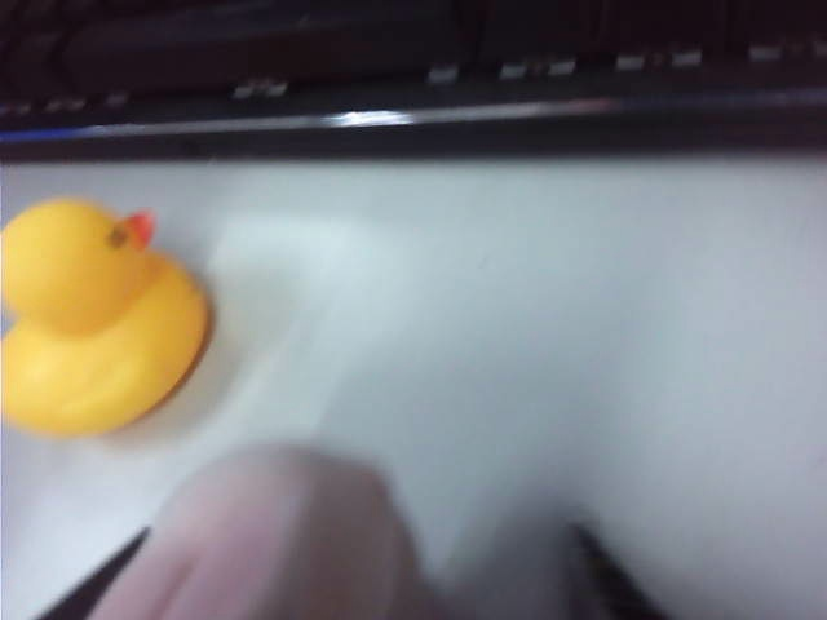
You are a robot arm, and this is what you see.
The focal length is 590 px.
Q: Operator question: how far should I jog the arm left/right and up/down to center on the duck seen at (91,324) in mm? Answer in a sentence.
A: It needs 63 mm to the left and 13 mm up.
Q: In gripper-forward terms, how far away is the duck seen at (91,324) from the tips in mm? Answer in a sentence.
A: I'd say 43 mm.
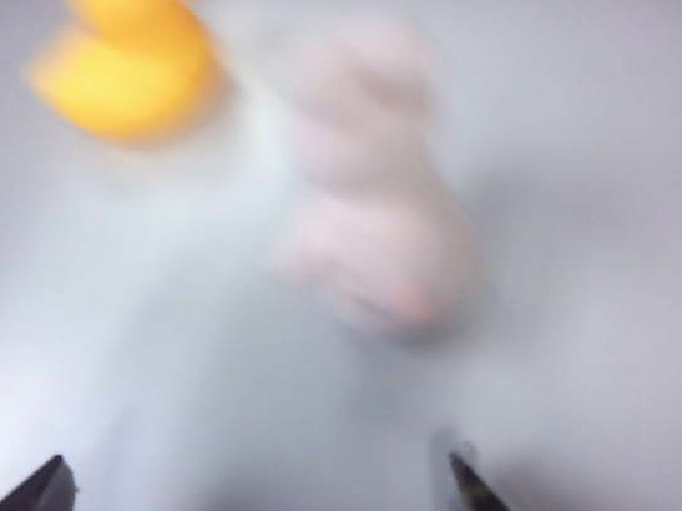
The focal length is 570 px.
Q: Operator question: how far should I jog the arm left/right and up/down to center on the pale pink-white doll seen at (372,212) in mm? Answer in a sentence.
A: It needs 20 mm to the right and 33 mm up.
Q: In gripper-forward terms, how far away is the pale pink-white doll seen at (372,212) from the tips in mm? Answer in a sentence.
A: I'd say 28 mm.
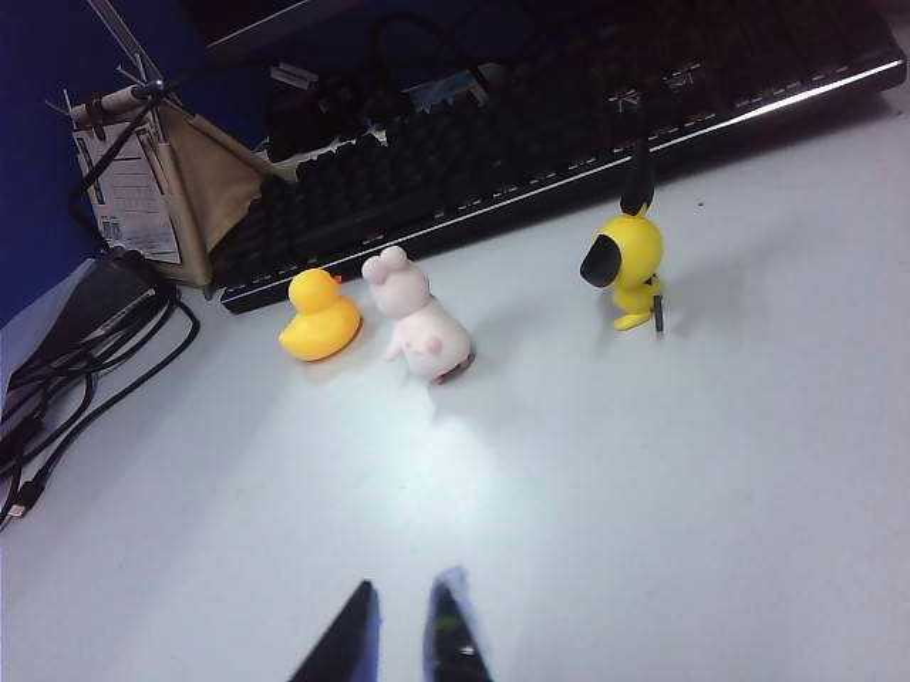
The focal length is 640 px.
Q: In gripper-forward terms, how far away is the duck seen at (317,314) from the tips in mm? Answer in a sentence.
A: I'd say 264 mm.
